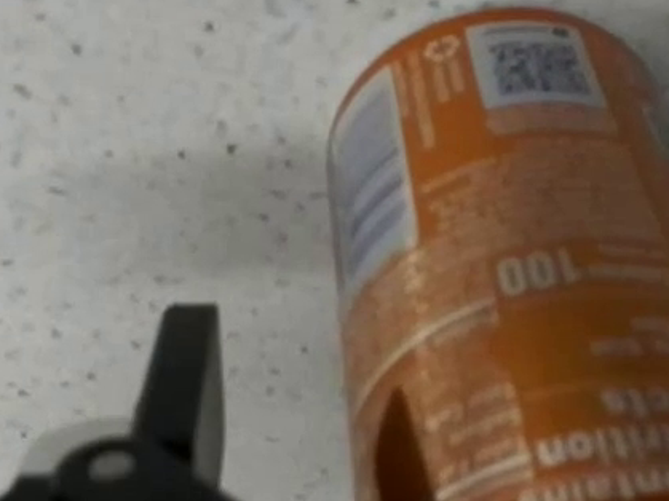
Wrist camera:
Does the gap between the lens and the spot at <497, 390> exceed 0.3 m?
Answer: No.
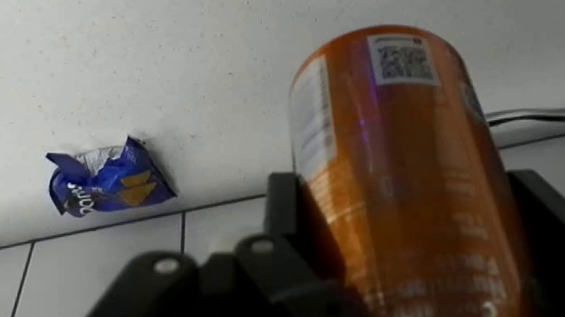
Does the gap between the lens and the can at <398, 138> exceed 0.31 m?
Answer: No.
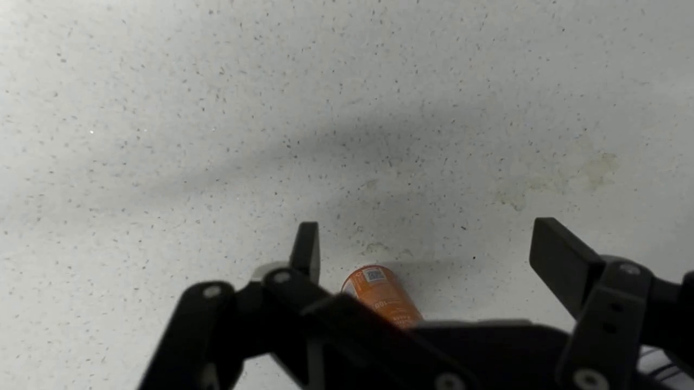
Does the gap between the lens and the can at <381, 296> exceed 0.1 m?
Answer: Yes.
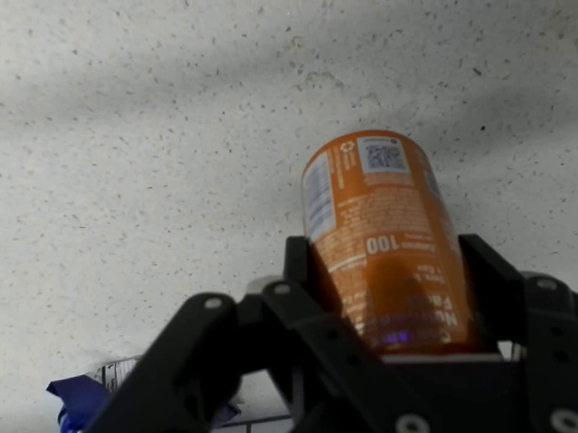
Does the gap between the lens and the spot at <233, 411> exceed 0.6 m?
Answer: No.
